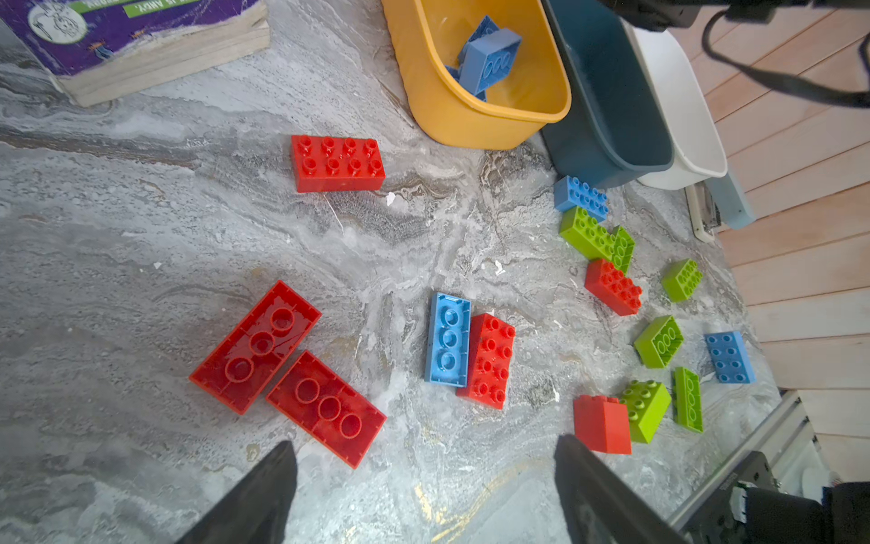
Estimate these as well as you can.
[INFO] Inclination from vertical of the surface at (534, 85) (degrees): 5
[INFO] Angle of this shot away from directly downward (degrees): 33
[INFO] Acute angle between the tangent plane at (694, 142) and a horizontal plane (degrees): 85
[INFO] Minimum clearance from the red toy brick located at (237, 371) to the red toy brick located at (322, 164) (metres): 0.068
